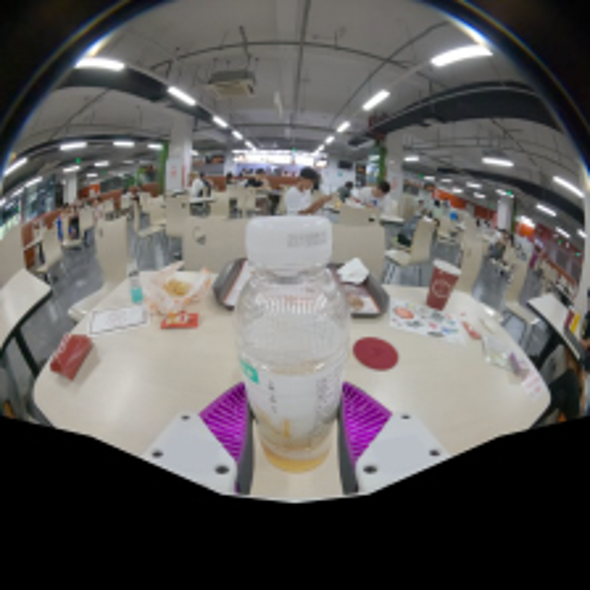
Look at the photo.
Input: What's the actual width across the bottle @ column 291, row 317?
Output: 46 millimeters
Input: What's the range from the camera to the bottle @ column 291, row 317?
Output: 84 millimeters
